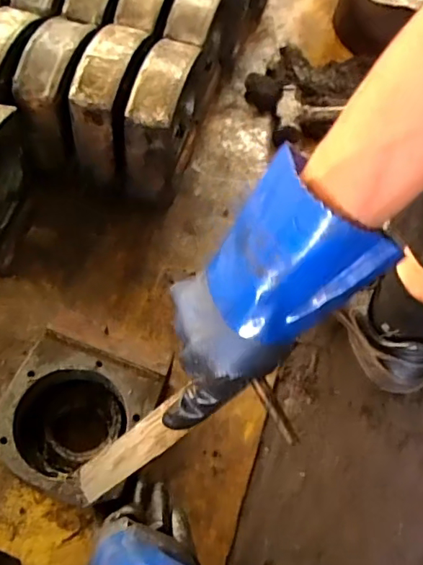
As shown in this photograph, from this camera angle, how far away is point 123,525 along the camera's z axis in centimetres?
44.7

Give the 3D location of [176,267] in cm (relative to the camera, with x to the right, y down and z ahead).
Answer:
(-5.0, -2.1, 74.7)

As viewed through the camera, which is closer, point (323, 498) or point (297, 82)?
point (323, 498)

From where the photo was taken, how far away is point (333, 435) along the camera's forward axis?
662 millimetres

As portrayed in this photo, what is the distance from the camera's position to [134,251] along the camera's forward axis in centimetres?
75.1

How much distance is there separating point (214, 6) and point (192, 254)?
1.207 ft

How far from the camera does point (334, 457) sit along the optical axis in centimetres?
64.9

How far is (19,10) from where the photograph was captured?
28.98 inches

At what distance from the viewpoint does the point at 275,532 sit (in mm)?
595

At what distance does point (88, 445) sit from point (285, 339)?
1.121 feet

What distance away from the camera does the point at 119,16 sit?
0.756m

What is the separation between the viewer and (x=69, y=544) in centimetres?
56.3

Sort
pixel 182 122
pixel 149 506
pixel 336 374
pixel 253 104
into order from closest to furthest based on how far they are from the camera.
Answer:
pixel 149 506 → pixel 336 374 → pixel 182 122 → pixel 253 104

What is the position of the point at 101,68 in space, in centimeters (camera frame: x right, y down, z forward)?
(-14.4, -27.8, 68.2)

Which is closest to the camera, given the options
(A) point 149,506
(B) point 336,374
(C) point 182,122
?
(A) point 149,506

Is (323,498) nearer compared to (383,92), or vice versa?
(383,92)

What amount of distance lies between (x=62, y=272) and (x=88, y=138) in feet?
0.628

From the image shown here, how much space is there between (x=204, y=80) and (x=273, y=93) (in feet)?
0.447

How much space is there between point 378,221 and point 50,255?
1.736 feet

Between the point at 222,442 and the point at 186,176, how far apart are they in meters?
0.418

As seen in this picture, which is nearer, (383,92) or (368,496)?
(383,92)

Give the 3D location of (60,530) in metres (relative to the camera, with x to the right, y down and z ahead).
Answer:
(-0.167, 0.274, 0.570)

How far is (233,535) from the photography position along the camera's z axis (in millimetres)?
582
